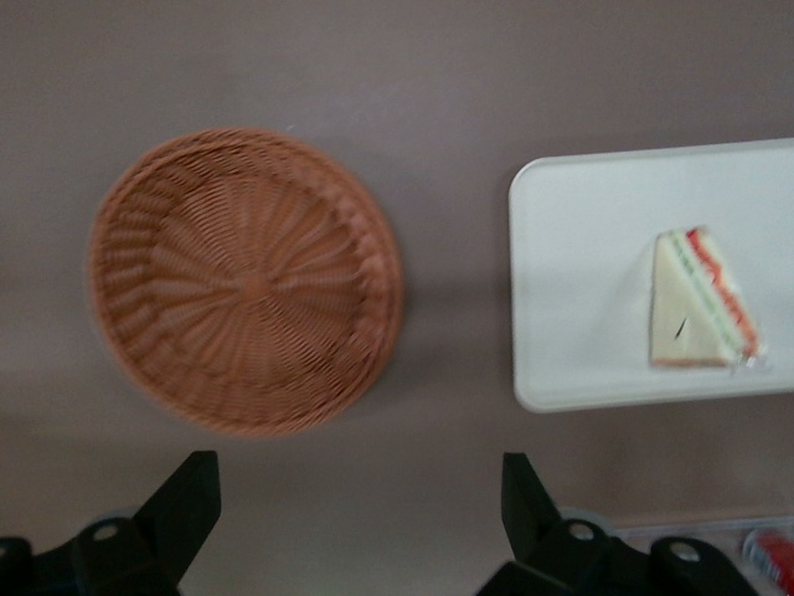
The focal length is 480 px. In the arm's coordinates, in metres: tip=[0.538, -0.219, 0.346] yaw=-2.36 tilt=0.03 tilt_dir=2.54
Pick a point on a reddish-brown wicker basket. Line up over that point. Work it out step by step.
Reddish-brown wicker basket: at (242, 279)
Going straight down, the gripper lands at: (384, 297)
Gap right in the image: about -0.144 m
Gap up in the image: about 0.014 m
Image right, in the arm's axes = (cos(yaw), sin(yaw)) = (cos(-2.36), sin(-2.36)) = (-0.710, -0.704)
Image up, in the arm's axes = (-sin(yaw), cos(yaw)) = (0.704, -0.710)
Move = gap right * image right + gap up * image up = -0.144 * (-0.710, -0.704) + 0.014 * (0.704, -0.710) = (0.112, 0.091) m
Goal = tip + move = (0.538, -0.219) + (0.112, 0.091) = (0.650, -0.128) m
Length of the move = sqrt(0.112^2 + 0.091^2) = 0.144 m
Lined up before moving (within 0.02 m)? 0.144 >= 0.02, so no
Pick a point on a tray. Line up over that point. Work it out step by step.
Tray: at (583, 273)
Going straight down, the gripper lands at: (384, 297)
Gap right in the image: about 0.208 m
Gap up in the image: about 0.015 m
Image right, in the arm's axes = (cos(yaw), sin(yaw)) = (cos(-2.36), sin(-2.36)) = (-0.710, -0.704)
Image up, in the arm's axes = (-sin(yaw), cos(yaw)) = (0.704, -0.710)
Move = gap right * image right + gap up * image up = 0.208 * (-0.710, -0.704) + 0.015 * (0.704, -0.710) = (-0.137, -0.157) m
Goal = tip + move = (0.538, -0.219) + (-0.137, -0.157) = (0.401, -0.376) m
Length of the move = sqrt((-0.137)^2 + (-0.157)^2) = 0.208 m
Lined up before moving (within 0.02 m)? 0.208 >= 0.02, so no
